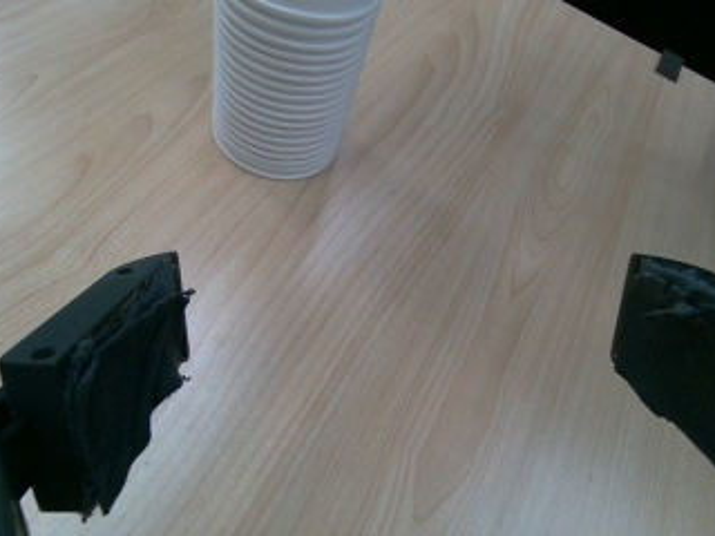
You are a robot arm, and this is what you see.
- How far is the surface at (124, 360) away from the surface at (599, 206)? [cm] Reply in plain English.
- The distance from the surface at (124, 360) to the surface at (599, 206) is 31.8 centimeters.
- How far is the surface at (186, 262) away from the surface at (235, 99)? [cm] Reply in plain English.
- The distance from the surface at (186, 262) to the surface at (235, 99) is 8.1 centimeters.
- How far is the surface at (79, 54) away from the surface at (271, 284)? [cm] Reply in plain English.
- The distance from the surface at (79, 54) to the surface at (271, 284) is 18.7 centimeters.
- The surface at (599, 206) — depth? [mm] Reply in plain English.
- The z-distance from the camera to the surface at (599, 206) is 319 millimeters.
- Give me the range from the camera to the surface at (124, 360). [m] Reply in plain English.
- Measured from the camera, the surface at (124, 360) is 0.073 meters away.
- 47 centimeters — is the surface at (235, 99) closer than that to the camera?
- Yep.
